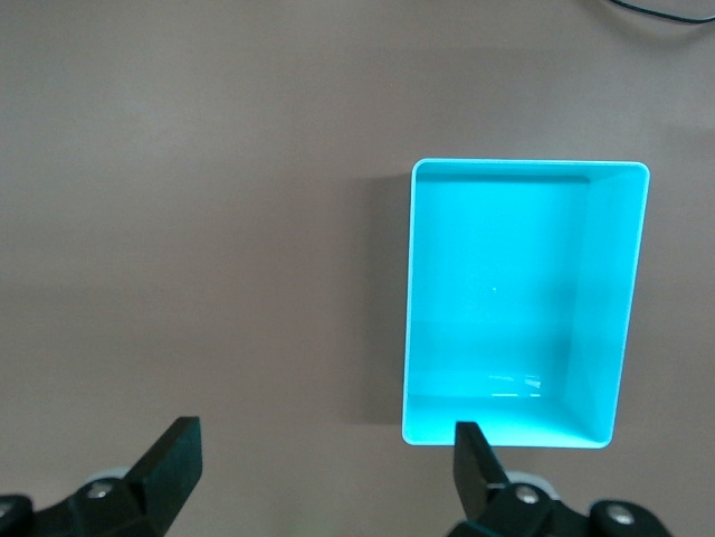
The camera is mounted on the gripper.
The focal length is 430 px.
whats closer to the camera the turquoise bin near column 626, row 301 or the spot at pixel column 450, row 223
turquoise bin near column 626, row 301
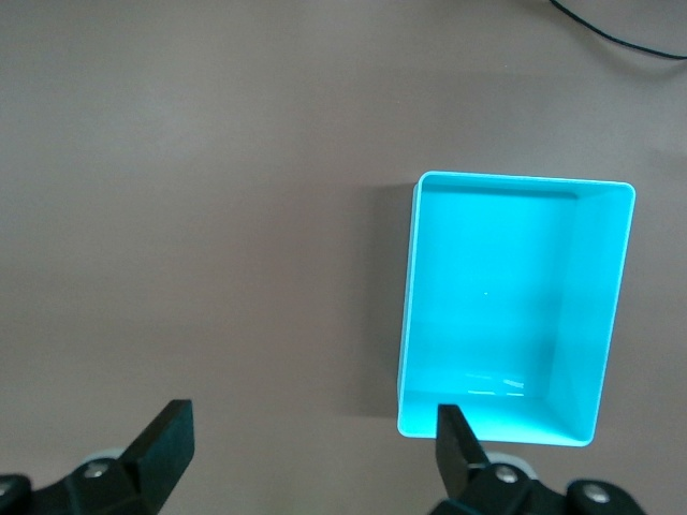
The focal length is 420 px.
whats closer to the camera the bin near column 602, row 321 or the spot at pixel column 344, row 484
bin near column 602, row 321
